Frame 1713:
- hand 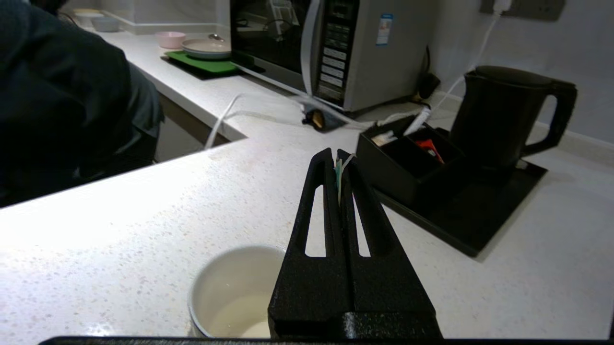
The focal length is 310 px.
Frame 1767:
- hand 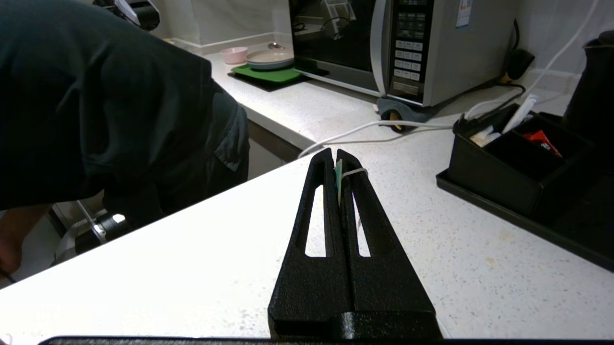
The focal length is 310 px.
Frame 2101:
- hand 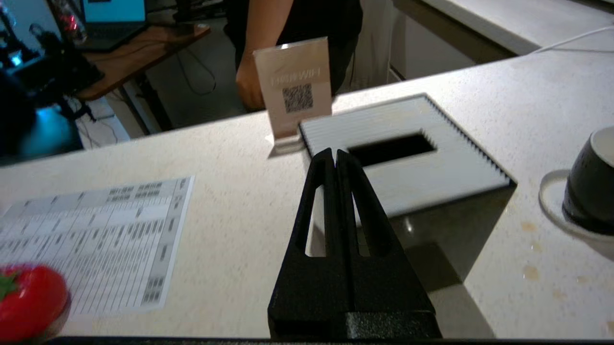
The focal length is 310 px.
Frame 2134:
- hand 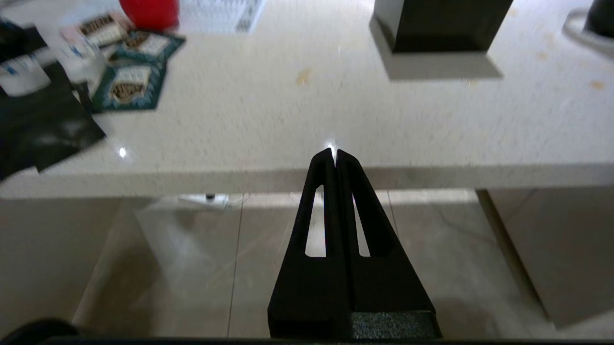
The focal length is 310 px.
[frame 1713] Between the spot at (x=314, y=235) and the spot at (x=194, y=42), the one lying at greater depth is the spot at (x=194, y=42).
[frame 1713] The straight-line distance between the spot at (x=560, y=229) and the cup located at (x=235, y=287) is 19.9 inches.
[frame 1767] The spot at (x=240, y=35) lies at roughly 57.3 inches from the camera.
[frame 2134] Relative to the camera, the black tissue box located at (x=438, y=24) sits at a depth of 14.9 inches.
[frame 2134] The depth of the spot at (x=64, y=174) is 10.6 inches.
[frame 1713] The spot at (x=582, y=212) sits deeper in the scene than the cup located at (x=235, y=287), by 10.9 inches.
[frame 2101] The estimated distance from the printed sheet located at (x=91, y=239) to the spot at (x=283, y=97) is 12.8 inches.
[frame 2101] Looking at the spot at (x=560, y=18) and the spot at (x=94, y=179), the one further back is the spot at (x=560, y=18).
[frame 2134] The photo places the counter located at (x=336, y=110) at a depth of 13.1 inches.
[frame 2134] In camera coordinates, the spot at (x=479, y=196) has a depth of 47.3 inches.
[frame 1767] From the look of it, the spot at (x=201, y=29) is 53.6 inches from the camera.
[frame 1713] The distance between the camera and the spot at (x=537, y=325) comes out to 13.1 inches.
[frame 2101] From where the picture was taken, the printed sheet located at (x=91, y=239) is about 16.2 inches away.
